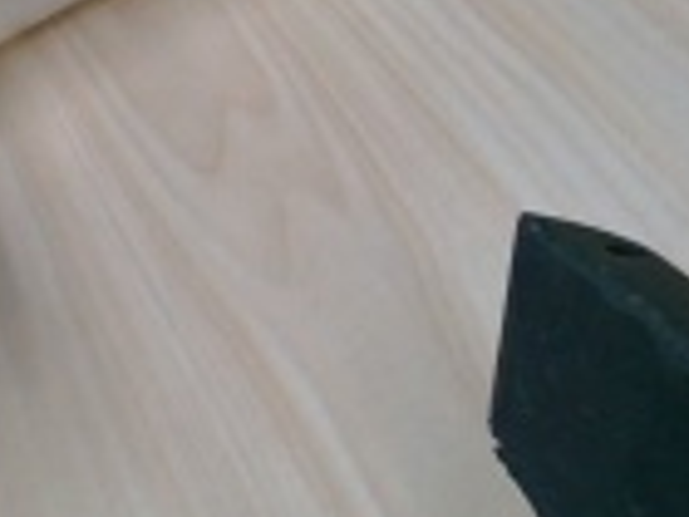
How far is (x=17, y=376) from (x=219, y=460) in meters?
0.059

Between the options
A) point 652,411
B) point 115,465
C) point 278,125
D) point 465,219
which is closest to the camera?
point 652,411

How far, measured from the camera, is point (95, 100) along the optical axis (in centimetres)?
30.5

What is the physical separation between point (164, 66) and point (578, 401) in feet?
0.768

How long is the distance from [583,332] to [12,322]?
199mm

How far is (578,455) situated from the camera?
0.311 ft

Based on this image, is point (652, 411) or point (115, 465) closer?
point (652, 411)

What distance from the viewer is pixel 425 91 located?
0.917 feet

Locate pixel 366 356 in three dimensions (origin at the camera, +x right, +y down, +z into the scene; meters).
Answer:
(0.003, 0.021, 0.237)

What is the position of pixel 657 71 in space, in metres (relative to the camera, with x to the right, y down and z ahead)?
(0.070, -0.044, 0.267)

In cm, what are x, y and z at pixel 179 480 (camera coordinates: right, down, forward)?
(-3.6, 4.7, 22.9)

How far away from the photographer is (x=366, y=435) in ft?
0.744

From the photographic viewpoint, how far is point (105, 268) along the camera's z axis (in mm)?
268

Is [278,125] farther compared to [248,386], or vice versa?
[278,125]

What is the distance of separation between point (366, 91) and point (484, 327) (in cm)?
7.8

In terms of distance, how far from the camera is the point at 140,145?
29.1cm

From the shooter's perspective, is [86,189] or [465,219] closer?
[465,219]

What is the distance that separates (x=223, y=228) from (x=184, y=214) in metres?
0.013

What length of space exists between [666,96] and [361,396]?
0.327 ft

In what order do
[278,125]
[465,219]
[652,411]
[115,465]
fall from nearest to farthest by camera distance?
1. [652,411]
2. [115,465]
3. [465,219]
4. [278,125]

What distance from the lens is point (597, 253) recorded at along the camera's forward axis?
3.82 inches

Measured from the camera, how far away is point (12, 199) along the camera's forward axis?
0.289 m

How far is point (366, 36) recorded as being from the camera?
29.6 centimetres
